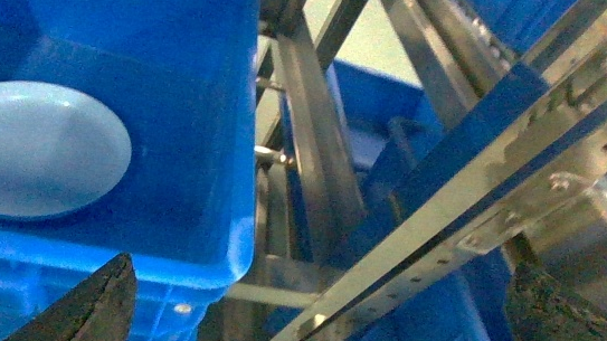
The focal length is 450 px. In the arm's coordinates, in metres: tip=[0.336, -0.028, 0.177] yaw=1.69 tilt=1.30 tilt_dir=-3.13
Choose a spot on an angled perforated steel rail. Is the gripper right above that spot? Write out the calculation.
Angled perforated steel rail: pixel (453, 216)
Where the gripper would land: below the image
Offset right in the image ~ 0.190 m
Offset up in the image ~ 0.170 m
Image right, in the arm's axes = (cos(yaw), sin(yaw)) = (cos(1.69), sin(1.69)) = (-0.119, 0.993)
Image up, in the arm's axes = (-sin(yaw), cos(yaw)) = (-0.993, -0.119)
Move = offset right * image right + offset up * image up = 0.190 * (-0.119, 0.993) + 0.170 * (-0.993, -0.119) = (-0.191, 0.168) m
Target = tip + move = (0.336, -0.028) + (-0.191, 0.168) = (0.145, 0.140) m
Length of the move = sqrt((-0.191)**2 + 0.168**2) = 0.254 m
Lined up (within 0.02 m)? 0.254 >= 0.02, so no
